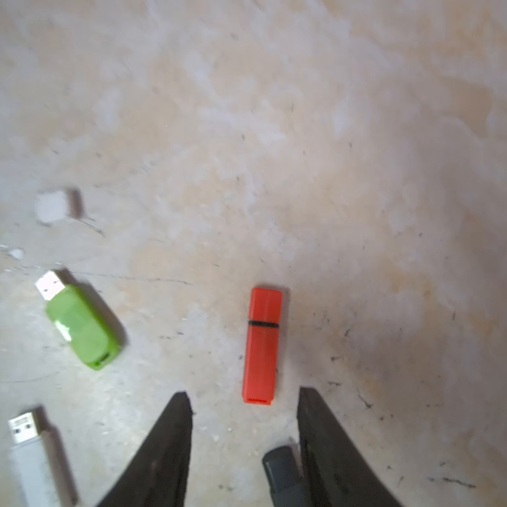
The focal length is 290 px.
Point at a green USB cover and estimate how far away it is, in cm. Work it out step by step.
Pixel: (81, 325)
Edge pixels: (55, 295), (110, 362)
Size in the image = √((110 - 55)² + (362 - 295)²) = 87 px
Physical size ≈ 4.4 cm
Depth = focal length × physical size / size in the image = 290 × 4.4 / 87 = 14.7 cm
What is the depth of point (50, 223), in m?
0.161
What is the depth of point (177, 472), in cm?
8.0
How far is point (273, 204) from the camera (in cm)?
16.8
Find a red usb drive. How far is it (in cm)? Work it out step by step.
Pixel: (265, 299)
Edge pixels: (246, 345), (277, 347)
Size in the image = √((277 - 246)² + (347 - 345)²) = 31 px
Physical size ≈ 1.7 cm
Depth = focal length × physical size / size in the image = 290 × 1.7 / 31 = 15.9 cm
